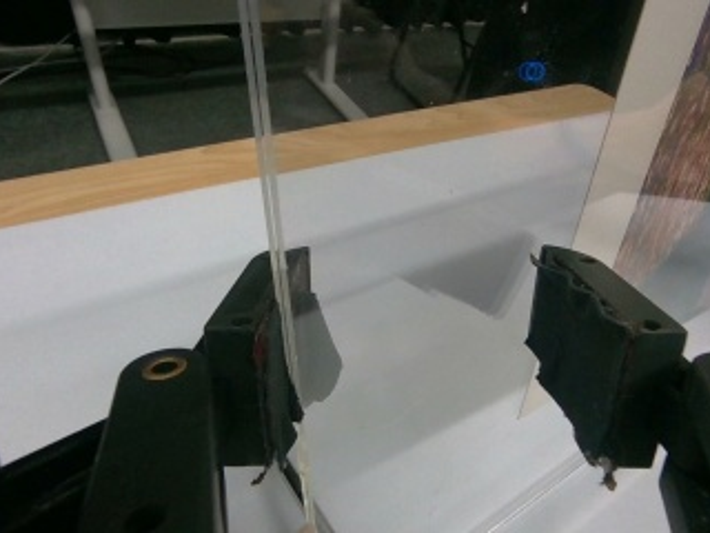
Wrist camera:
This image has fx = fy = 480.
Prompt: How far is the point at (x=702, y=369) from me, looking through this camera?
Response: 64mm

Prompt: Quick one: depth of the point at (x=280, y=505)?
Response: 183mm

Prompt: From where this photo was taken, how far away is the point at (x=351, y=316)?
Response: 90mm

Prompt: The point at (x=76, y=223): less than 500mm from camera?
Response: Yes

